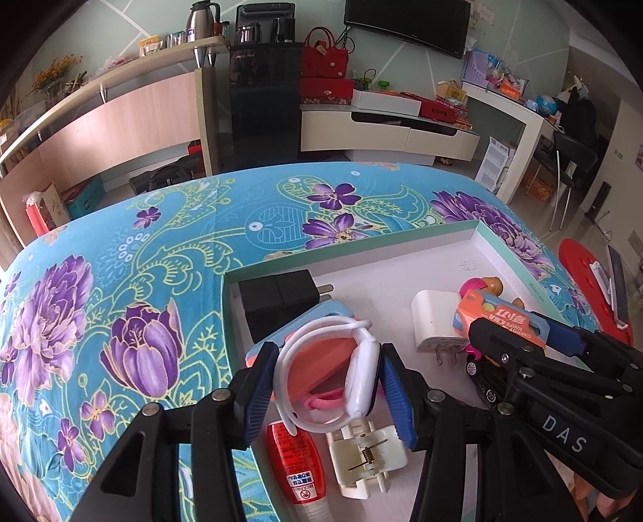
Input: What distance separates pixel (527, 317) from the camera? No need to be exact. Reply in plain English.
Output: From where the picture was taken, pixel (527, 317) is about 12 cm away.
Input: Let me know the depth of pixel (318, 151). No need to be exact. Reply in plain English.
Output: Pixel (318, 151) lies at roughly 131 cm from the camera.
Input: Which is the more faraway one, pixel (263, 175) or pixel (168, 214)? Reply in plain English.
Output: Ranking pixel (263, 175) and pixel (168, 214) by depth, the farther comes out as pixel (263, 175).
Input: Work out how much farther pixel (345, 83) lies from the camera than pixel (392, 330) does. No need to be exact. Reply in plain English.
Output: The range offset of pixel (345, 83) beyond pixel (392, 330) is 85 cm.
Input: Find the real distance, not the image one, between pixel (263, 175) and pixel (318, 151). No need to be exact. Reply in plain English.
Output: The Euclidean distance from pixel (263, 175) to pixel (318, 151) measures 118 cm.
